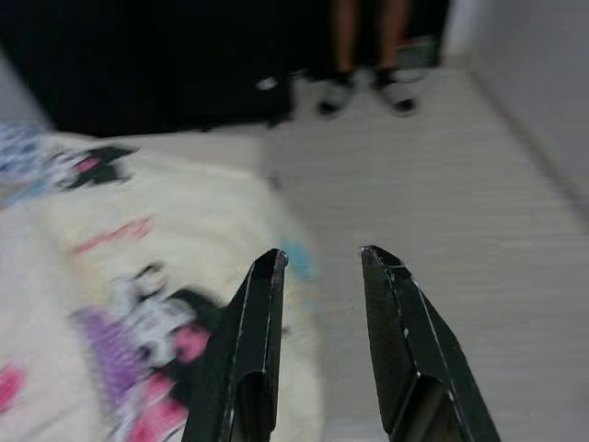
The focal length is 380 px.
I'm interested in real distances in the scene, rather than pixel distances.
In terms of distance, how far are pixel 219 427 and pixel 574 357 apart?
1.08 meters

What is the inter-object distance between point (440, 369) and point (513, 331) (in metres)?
1.01

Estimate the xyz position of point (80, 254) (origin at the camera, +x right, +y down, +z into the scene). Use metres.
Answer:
(-0.325, 0.049, 0.566)

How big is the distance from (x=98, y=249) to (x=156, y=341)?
211 millimetres

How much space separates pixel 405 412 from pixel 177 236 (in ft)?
1.76

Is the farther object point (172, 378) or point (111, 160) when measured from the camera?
point (111, 160)

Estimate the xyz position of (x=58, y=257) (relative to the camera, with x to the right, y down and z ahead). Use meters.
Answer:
(-0.361, 0.054, 0.570)

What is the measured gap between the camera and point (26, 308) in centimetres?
46.2

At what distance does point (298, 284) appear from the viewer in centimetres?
58.5

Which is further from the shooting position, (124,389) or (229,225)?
(229,225)

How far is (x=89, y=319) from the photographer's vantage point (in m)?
0.46

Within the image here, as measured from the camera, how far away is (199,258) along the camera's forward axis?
53.9 centimetres

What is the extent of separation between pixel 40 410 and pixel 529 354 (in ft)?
3.12

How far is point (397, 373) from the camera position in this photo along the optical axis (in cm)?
7.7

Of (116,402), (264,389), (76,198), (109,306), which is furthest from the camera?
(76,198)

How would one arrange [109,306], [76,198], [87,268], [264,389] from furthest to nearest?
1. [76,198]
2. [87,268]
3. [109,306]
4. [264,389]

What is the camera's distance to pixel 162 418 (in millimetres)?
381

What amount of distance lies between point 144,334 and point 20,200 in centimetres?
43.0

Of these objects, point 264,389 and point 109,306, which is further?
point 109,306

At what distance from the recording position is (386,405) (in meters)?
0.08

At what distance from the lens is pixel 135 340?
43.7cm

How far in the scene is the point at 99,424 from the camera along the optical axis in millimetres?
369

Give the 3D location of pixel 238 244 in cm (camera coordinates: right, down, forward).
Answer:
(-8.8, 3.4, 56.4)
